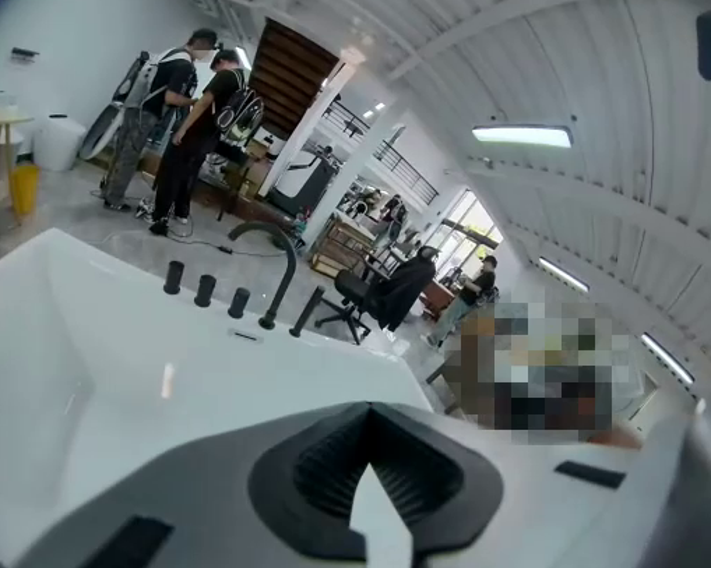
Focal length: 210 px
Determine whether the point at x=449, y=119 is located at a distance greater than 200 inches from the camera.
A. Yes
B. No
B. No
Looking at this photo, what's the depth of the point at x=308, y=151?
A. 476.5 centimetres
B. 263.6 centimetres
B. 263.6 centimetres
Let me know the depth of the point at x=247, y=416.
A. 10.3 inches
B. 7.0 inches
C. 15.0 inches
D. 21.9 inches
C. 15.0 inches
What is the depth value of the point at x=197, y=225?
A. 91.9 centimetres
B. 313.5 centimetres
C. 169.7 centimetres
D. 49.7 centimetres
C. 169.7 centimetres
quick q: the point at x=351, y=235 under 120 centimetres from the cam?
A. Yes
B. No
B. No
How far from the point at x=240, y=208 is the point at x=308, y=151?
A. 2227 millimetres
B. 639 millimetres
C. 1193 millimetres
C. 1193 millimetres
